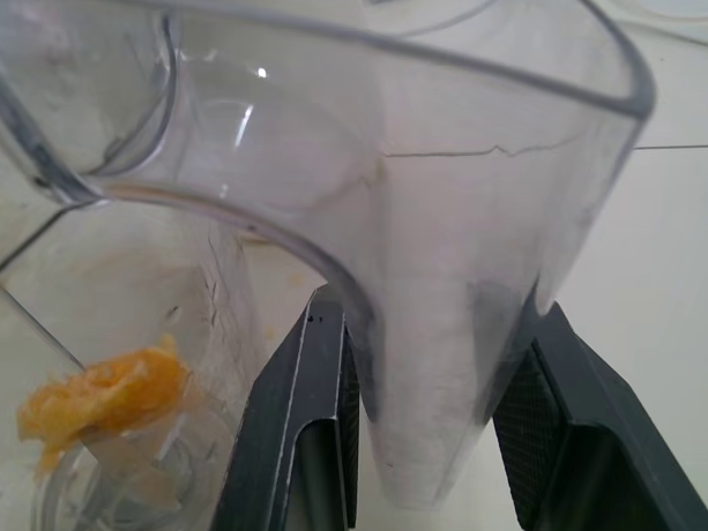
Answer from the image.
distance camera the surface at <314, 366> 2.6 in
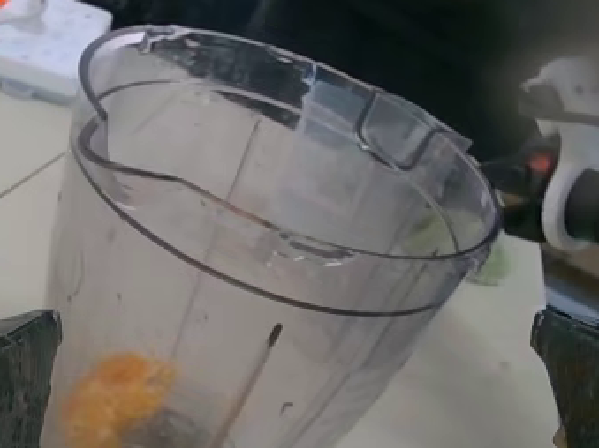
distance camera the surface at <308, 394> 7.7 in
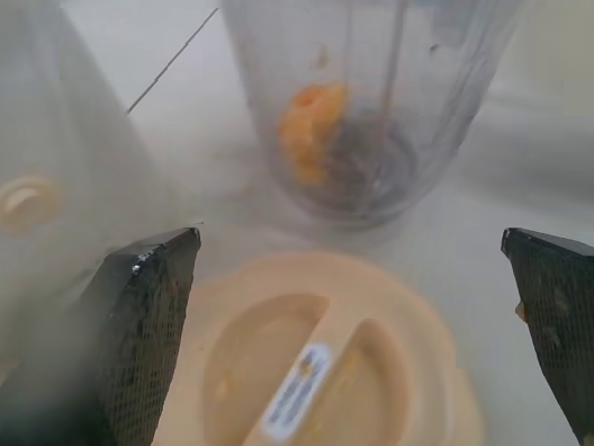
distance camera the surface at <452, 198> 9.6 in
